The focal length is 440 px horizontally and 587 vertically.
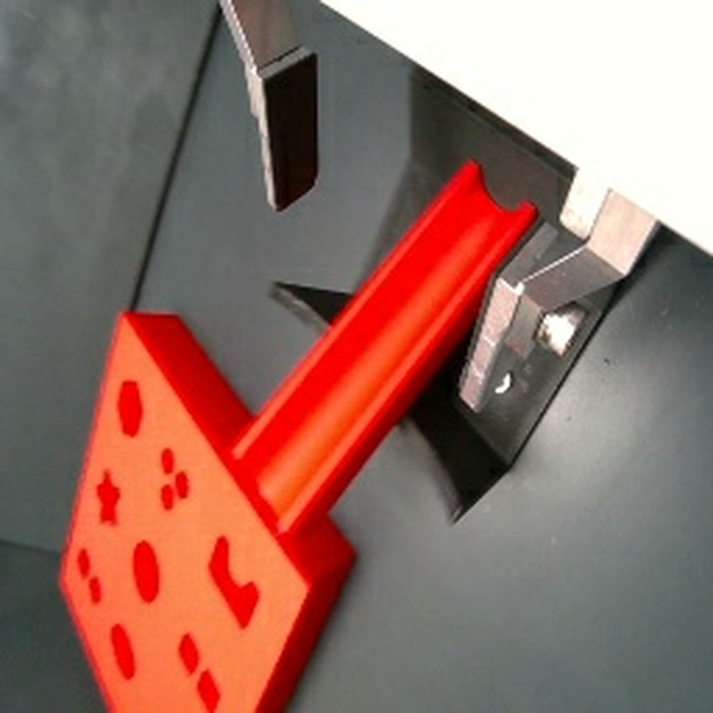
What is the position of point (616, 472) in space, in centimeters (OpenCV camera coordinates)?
(12.4, 3.9, 19.9)

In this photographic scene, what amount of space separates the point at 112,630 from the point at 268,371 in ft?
0.729

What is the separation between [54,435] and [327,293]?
380mm

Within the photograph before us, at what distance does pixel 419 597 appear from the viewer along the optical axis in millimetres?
257

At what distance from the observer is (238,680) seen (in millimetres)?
275

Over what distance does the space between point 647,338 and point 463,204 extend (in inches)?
3.66

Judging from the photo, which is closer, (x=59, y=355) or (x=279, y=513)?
(x=279, y=513)

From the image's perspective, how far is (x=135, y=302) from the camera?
16.66 inches

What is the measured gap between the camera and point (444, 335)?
184 mm

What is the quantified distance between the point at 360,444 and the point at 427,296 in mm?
61

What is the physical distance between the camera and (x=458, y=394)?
0.768 feet

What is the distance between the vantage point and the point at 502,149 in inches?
7.59

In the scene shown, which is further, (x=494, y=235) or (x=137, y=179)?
(x=137, y=179)

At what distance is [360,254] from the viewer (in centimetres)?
27.6

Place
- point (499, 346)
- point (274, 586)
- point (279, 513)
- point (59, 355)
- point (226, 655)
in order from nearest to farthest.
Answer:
1. point (499, 346)
2. point (279, 513)
3. point (274, 586)
4. point (226, 655)
5. point (59, 355)

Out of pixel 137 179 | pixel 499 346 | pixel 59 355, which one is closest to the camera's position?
pixel 499 346

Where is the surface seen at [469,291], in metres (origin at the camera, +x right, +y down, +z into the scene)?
(0.052, -0.022, 0.186)

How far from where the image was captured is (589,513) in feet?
0.674

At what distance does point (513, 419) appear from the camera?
21.8cm

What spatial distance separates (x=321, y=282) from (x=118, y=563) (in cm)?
24.6

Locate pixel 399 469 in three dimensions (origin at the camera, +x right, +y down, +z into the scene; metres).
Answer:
(0.031, 0.049, 0.263)

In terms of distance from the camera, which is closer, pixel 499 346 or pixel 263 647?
pixel 499 346

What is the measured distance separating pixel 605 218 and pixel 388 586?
0.222m
